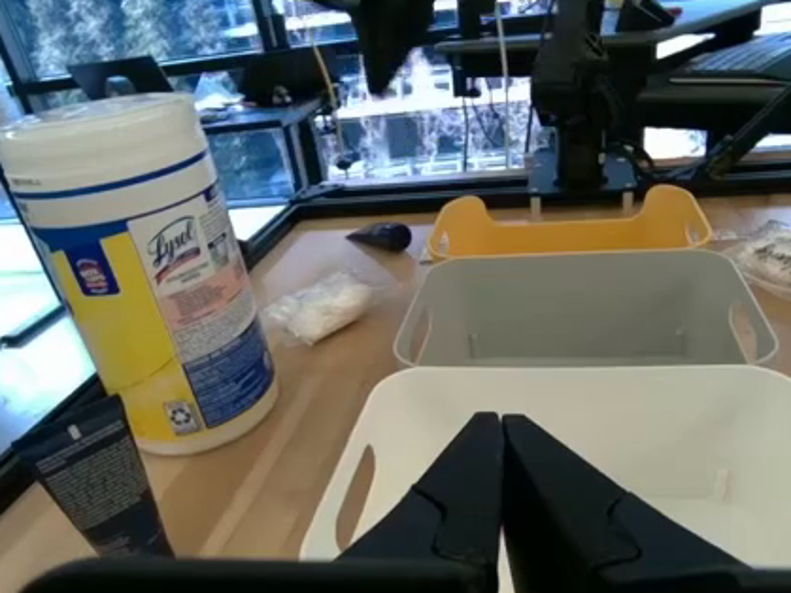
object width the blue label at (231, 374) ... 5.7cm
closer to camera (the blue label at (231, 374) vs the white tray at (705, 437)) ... the white tray
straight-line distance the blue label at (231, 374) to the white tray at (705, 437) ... 28.2cm
